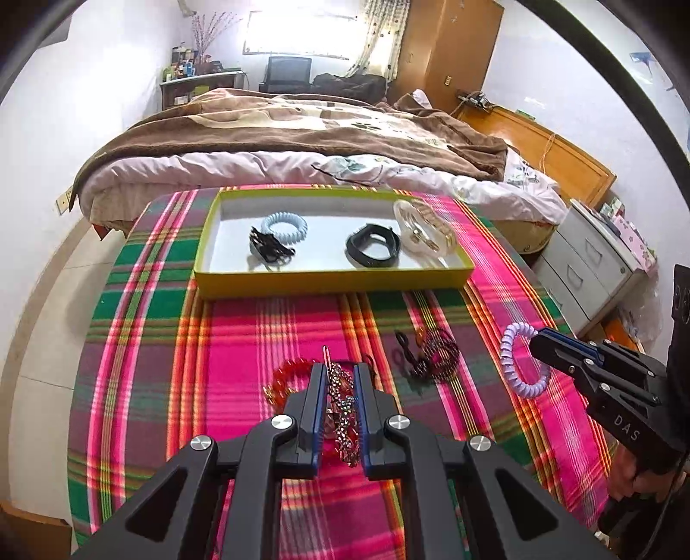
1. How far is point (537, 337) to the black clip near (266, 250), in inches? Reply in plain English.
9.7 inches
2. Find the distance between the yellow-rimmed tray near (328, 280) and the camera. Report lengths in inches. Reply in plain English.
It's about 9.0 inches away.
3. camera to the black clip near (266, 250) distance pls
Report lengths in inches. Reply in plain English.
I'd say 9.9 inches.
4. Check which of point (537, 337) and the plaid-covered table near (171, 345) is farther from the camera. Reply in plain English.
The plaid-covered table near (171, 345) is further away.
5. What's the straight distance from point (496, 258) over to the plaid-covered table near (171, 345), in inches? Reply in plain English.
approx 16.7 inches
